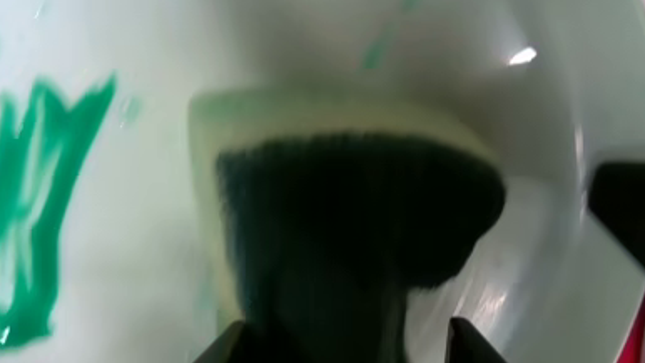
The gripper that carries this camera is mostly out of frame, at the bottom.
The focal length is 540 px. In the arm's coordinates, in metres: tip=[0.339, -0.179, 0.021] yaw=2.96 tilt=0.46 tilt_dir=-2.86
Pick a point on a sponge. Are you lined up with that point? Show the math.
Sponge: at (350, 188)
Spot straight below the gripper: (341, 340)
Offset right in the picture ≈ 0.006 m
Offset up in the picture ≈ 0.025 m
Picture right, in the arm's axes = (cos(yaw), sin(yaw)) = (cos(2.96), sin(2.96)) = (-0.984, 0.181)
Picture up, in the arm's axes = (-sin(yaw), cos(yaw)) = (-0.181, -0.984)
Move = offset right × picture right + offset up × picture up = 0.006 × (-0.984, 0.181) + 0.025 × (-0.181, -0.984) = (-0.010, -0.024) m
Target = tip + move = (0.339, -0.179) + (-0.010, -0.024) = (0.329, -0.203) m
Distance to move = √((-0.010)² + (-0.024)²) = 0.026 m
Lined up (within 0.02 m)? 0.026 ≥ 0.02, so no
